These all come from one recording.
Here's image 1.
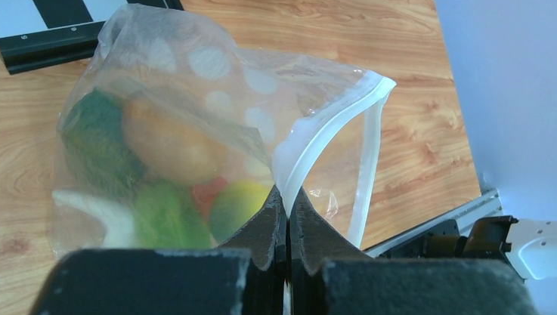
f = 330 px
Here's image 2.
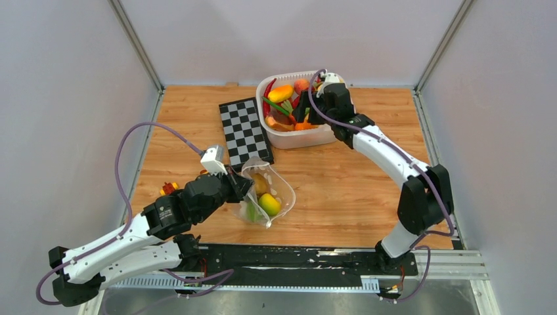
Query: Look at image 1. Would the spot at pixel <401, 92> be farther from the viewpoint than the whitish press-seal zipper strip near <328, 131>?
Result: yes
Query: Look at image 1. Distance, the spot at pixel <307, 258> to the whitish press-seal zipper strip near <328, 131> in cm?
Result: 5.9 cm
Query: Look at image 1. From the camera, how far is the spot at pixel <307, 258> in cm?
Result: 7.1 cm
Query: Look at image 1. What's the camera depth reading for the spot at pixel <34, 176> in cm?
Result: 27.8 cm
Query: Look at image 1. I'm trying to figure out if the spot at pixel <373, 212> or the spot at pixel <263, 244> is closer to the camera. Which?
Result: the spot at pixel <263, 244>
